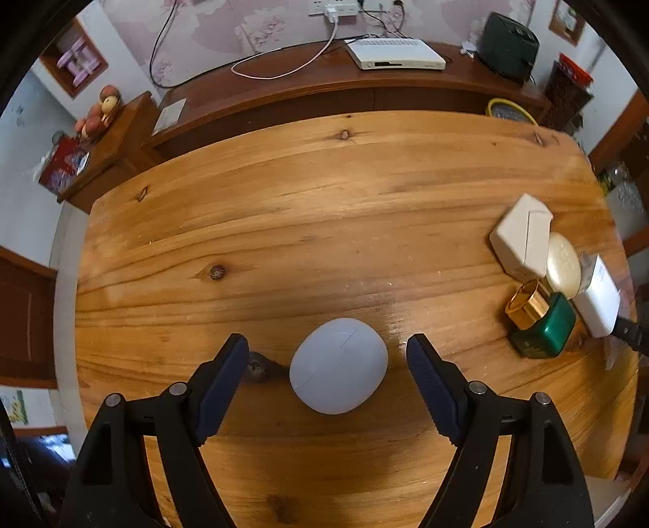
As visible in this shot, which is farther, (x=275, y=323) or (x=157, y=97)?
(x=157, y=97)

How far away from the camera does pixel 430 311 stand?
0.463 ft

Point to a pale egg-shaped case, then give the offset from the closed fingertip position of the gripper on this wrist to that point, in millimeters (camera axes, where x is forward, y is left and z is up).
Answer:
[337,365], offset (-12, -6, -12)

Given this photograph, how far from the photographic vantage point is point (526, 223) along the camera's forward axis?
0.125 meters

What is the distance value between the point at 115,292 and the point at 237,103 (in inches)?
28.58

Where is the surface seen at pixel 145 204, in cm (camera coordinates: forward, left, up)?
(18.7, 17.3, 6.4)

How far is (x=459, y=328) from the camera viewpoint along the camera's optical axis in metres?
0.136

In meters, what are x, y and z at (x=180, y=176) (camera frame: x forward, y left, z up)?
(0.190, 0.134, 0.089)

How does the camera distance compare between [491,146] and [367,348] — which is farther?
[491,146]

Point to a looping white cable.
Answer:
(292, 65)

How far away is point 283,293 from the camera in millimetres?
153

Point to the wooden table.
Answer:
[283,227]

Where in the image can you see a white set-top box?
[395,55]

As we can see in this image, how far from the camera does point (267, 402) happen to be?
13.5cm

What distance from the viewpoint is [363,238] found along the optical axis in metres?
0.157

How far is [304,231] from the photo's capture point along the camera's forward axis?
6.39 inches

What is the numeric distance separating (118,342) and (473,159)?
0.342m

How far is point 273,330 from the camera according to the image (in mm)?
147

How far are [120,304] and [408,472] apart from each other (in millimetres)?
257

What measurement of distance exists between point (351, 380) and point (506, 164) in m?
0.218

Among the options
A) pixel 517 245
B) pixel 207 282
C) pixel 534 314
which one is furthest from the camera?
pixel 207 282

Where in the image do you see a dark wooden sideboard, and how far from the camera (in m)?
(283, 94), 0.623 m
